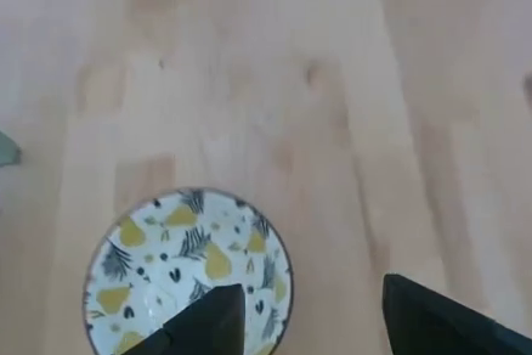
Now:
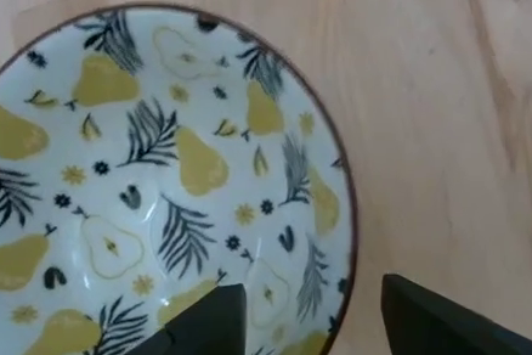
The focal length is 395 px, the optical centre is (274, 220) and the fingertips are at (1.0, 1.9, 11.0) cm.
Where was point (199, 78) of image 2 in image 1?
[228, 222]
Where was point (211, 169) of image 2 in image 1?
[223, 266]
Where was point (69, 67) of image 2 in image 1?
[169, 209]
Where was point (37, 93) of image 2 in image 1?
[150, 217]
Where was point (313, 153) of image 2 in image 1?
[277, 265]
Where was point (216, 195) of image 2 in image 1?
[223, 280]
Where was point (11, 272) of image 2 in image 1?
[112, 304]
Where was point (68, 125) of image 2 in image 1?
[156, 233]
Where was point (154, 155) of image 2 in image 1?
[193, 254]
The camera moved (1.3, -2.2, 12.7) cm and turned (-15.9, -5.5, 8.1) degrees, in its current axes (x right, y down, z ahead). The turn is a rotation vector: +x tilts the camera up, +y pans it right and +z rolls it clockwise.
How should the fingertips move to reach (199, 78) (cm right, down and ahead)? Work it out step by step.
In image 1: (228, 222)
Lens distortion: small
With the camera's turn undone = (228, 222) rotated by (15.9, 5.5, -8.1) degrees = (258, 114)
Shift in x = 258 - 199 = 59 px
Pixels from centre = 258 - 274 = -16 px
Depth = (focal length · move right - pixels from centre · move ahead) / shift = (395 · 1.3 - (-16) · 12.7) / 59 = (513.5 - (-203.2)) / 59 = 716.7 / 59 = 12.1 cm
Right of the camera = (x - centre x) · depth / focal length = (199 - 274) · 12.1 / 395 = -2.3 cm
Down from the camera = (y - centre y) · depth / focal length = (78 - 220) · 12.1 / 395 = -4.3 cm
Offset = (right, down, depth) - fingertips = (-2.3, -4.3, 12.1) - (1.0, 1.9, 11.0) = (-3.3, -6.2, 1.1) cm
Would closing now pinch that exact spot? no
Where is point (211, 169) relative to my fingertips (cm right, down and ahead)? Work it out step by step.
In image 1: (223, 266)
Lens distortion: small
With the camera's turn undone = (223, 266) rotated by (15.9, 5.5, -8.1) degrees = (260, 160)
Shift in x = 260 - 211 = 49 px
Pixels from centre = 260 - 274 = -14 px
Depth = (focal length · move right - pixels from centre · move ahead) / shift = (395 · 1.3 - (-14) · 12.7) / 49 = (513.5 - (-177.8)) / 49 = 691.3 / 49 = 14.1 cm
Right of the camera = (x - centre x) · depth / focal length = (211 - 274) · 14.1 / 395 = -2.2 cm
Down from the camera = (y - centre y) · depth / focal length = (169 - 220) · 14.1 / 395 = -1.8 cm
Offset = (right, down, depth) - fingertips = (-2.2, -1.8, 14.1) - (1.0, 1.9, 11.0) = (-3.2, -3.7, 3.1) cm
Would closing now pinch that exact spot? no
